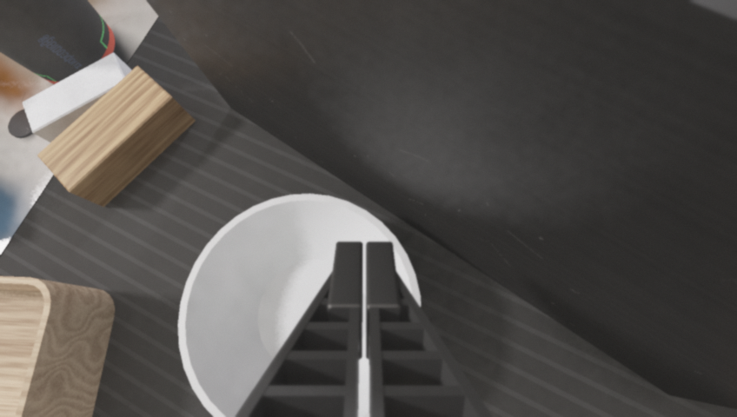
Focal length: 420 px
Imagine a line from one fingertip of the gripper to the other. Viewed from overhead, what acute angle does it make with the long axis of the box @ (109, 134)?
48°
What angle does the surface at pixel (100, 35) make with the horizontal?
86°
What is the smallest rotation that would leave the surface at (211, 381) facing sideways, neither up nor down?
23°
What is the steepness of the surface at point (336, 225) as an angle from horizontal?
57°
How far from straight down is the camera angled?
19°
